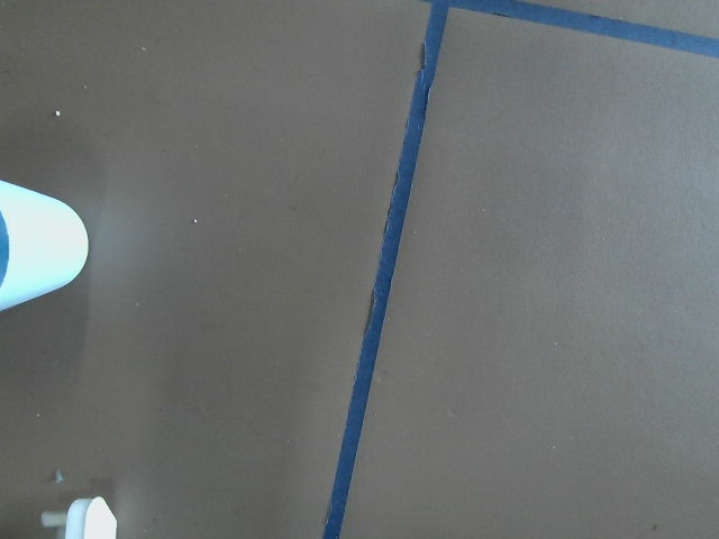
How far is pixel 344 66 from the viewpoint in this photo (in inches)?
12.08

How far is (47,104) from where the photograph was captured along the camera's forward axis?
315 millimetres

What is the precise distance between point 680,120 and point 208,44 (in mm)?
281

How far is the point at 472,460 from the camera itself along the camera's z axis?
1.042ft

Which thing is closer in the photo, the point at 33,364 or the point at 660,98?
the point at 660,98

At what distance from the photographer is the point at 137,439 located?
1.064 feet

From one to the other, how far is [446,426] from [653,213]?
0.577 ft

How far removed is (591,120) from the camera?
0.995 feet

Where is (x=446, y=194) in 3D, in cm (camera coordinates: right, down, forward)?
(5.1, -4.3, 30.9)

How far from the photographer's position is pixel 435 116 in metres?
0.31

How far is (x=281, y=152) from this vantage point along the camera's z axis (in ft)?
1.02

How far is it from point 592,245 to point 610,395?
92mm

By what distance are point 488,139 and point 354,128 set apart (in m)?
0.08

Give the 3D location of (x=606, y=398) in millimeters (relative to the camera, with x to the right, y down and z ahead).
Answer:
(148, 79, 313)

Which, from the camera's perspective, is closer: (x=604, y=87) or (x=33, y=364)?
(x=604, y=87)

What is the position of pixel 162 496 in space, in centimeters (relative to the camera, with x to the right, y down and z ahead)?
(-12.5, 14.4, 32.6)

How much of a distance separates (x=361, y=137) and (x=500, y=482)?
22.6 centimetres

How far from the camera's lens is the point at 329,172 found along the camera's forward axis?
31.1cm

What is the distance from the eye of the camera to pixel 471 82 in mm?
305

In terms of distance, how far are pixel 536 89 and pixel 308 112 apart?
13.4 centimetres
